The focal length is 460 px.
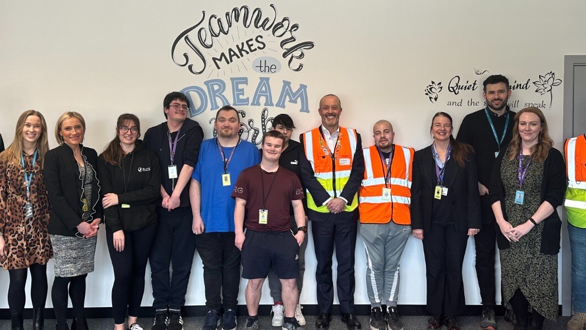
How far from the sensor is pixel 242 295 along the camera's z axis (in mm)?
3974

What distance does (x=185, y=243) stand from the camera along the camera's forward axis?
12.1 feet

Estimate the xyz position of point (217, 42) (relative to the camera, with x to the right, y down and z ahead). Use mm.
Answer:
(-657, -1065, 3983)

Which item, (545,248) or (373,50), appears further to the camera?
(373,50)

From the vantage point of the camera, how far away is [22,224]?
313cm

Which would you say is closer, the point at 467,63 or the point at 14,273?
the point at 14,273

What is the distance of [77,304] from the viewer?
10.8ft

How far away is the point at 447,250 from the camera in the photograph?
3.64 m

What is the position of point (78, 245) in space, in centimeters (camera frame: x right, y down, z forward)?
(-149, 56, 317)

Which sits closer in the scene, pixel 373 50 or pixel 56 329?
pixel 56 329

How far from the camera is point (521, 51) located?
4.04m

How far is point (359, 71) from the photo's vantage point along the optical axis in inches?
158

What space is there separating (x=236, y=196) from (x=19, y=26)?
2.45 metres

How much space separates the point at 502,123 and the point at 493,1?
1.10 metres

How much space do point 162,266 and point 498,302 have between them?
2.82 meters

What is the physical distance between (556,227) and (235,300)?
2405mm

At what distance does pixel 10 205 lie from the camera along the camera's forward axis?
3.10 m

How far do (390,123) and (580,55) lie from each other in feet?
5.59

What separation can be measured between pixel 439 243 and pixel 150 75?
9.03ft

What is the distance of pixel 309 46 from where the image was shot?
4.00 metres

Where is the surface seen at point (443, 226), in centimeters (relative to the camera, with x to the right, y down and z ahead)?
(116, 48, 362)
